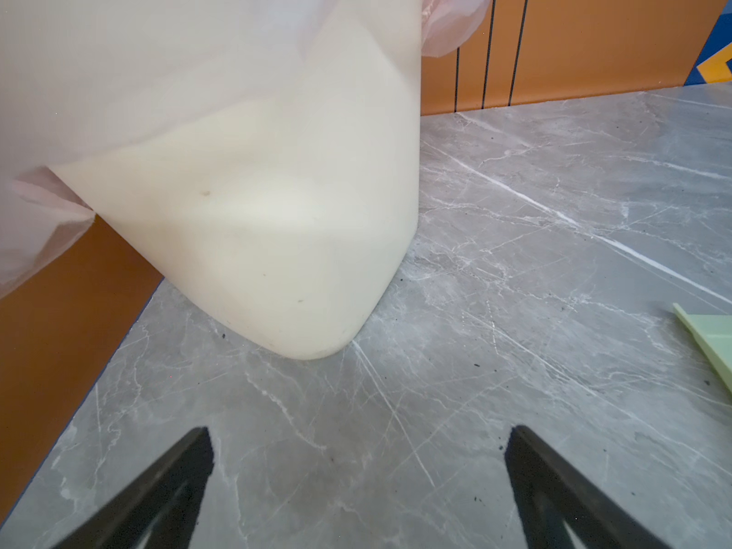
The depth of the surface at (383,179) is 174mm.
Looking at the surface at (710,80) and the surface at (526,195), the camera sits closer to the surface at (526,195).
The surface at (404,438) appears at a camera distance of 190mm.
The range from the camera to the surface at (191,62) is 78mm.
